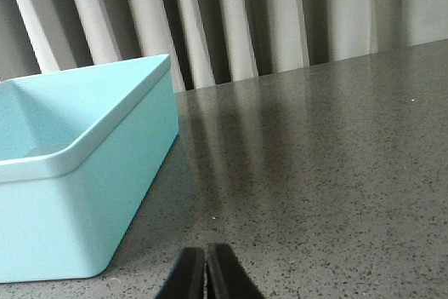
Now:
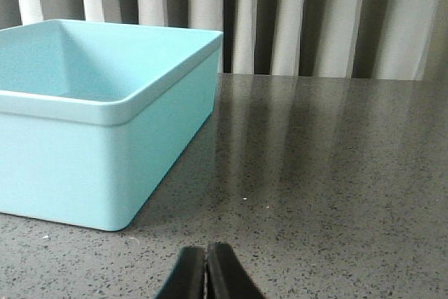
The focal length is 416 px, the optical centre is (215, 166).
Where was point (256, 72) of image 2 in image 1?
[217, 82]
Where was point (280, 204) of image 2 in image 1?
[254, 209]
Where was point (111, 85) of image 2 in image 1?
[74, 130]
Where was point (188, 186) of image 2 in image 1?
[162, 212]
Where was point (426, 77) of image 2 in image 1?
[381, 47]
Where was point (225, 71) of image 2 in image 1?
[188, 88]
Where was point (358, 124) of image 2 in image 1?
[321, 111]
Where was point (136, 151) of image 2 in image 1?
[96, 193]
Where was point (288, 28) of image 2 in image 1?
[237, 33]
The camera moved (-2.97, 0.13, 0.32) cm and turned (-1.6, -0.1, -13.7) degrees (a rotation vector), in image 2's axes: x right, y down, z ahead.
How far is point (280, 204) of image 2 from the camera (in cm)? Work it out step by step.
Match in image 1: (254, 209)
Lens distortion: small
Without the rotation = (254, 209) rotated by (1.6, 0.1, 13.7) degrees = (245, 205)
Disparity in x = 245 - 280 = -35 px
Pixels from centre = 245 - 215 = 30 px
Depth = (focal length × move right - pixels from centre × move ahead) / disparity = (416 × (-2.97) - 30 × 0.32) / (-35) = (-1235.52 - 9.6) / (-35) = -1245.12 / (-35) = 35.6 cm
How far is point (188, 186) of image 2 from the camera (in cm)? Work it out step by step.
Match in image 1: (162, 212)
Lens distortion: small
Without the rotation = (162, 212) rotated by (1.6, 0.1, 13.7) degrees = (155, 187)
Disparity in x = 155 - 188 = -33 px
Pixels from centre = 155 - 215 = -60 px
Depth = (focal length × move right - pixels from centre × move ahead) / disparity = (416 × (-2.97) - (-60) × 0.32) / (-33) = (-1235.52 - (-19.2)) / (-33) = -1216.32 / (-33) = 36.9 cm
